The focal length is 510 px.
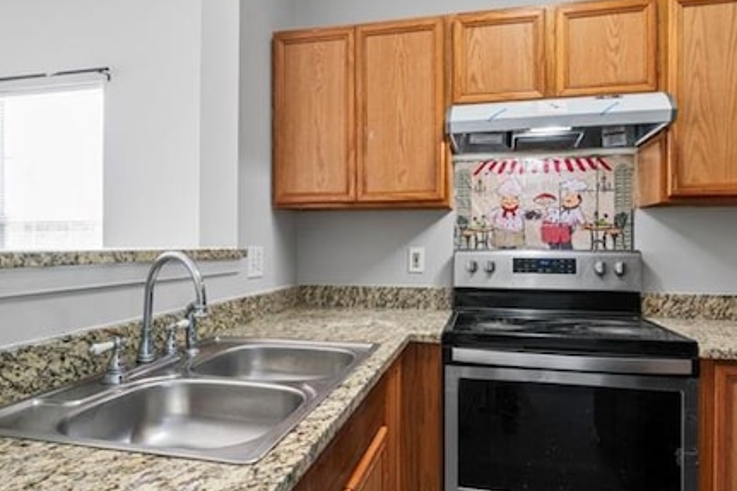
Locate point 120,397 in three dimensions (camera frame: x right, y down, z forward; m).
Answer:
(-0.55, 0.34, 1.11)

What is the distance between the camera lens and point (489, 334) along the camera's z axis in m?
1.71

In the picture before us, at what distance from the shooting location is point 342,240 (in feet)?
8.33

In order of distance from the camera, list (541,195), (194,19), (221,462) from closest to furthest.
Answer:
(221,462) < (541,195) < (194,19)

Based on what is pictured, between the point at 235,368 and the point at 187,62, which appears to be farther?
the point at 187,62

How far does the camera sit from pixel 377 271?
2489mm

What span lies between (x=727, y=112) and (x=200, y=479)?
207 centimetres

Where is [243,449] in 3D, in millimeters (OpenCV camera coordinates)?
(-193, 315, 774)

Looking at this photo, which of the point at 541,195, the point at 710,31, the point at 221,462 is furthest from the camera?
the point at 541,195

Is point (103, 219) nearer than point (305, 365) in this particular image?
No

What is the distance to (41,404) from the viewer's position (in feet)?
3.29

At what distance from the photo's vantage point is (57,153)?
311 centimetres

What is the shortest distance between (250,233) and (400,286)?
0.78 m

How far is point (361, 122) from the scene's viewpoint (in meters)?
2.19

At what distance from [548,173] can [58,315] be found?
1.95 m

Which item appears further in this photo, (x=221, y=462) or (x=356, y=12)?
(x=356, y=12)

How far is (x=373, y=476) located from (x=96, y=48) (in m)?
2.92

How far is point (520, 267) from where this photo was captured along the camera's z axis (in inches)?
86.0

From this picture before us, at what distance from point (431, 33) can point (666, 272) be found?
1.42 meters

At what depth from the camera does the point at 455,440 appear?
5.63 feet

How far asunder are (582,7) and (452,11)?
0.67m

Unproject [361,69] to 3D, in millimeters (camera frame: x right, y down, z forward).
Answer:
(-29, -746, 2196)

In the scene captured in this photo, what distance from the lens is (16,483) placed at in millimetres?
671
